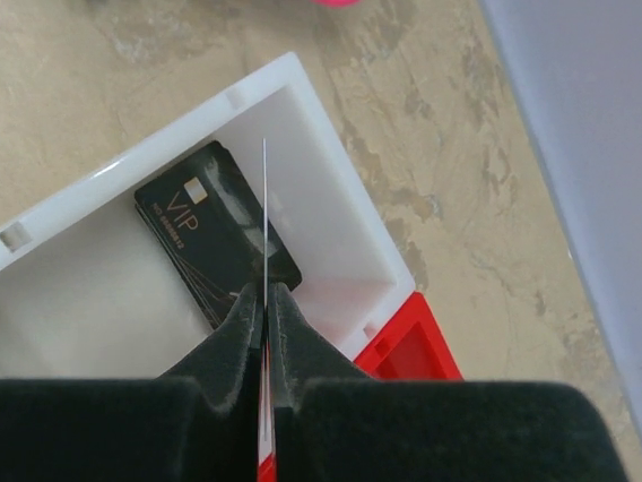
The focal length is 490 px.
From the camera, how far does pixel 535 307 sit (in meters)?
0.442

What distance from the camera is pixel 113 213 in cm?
22.0

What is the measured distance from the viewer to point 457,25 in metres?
0.388

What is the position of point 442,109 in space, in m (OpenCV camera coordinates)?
(0.089, -0.097, 0.373)

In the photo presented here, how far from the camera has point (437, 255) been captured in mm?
366

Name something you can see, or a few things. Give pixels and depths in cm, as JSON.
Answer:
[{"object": "white bin", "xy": [121, 168], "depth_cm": 15.1}, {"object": "black card", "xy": [217, 233], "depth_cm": 24.3}]

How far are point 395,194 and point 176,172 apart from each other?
0.161 m

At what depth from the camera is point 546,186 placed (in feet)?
1.506

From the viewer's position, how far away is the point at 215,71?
25.9 cm

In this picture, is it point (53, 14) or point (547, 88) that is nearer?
point (53, 14)

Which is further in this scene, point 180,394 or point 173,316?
point 173,316

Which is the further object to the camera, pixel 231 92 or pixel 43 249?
pixel 43 249

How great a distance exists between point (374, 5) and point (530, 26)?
0.166m

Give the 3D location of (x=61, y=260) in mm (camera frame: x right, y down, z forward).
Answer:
(-115, 9, 206)

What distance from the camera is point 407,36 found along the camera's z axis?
35.3 cm

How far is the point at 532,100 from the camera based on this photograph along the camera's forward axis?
0.450 meters

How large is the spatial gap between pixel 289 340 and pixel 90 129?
0.173m

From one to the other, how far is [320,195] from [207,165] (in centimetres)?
6.2
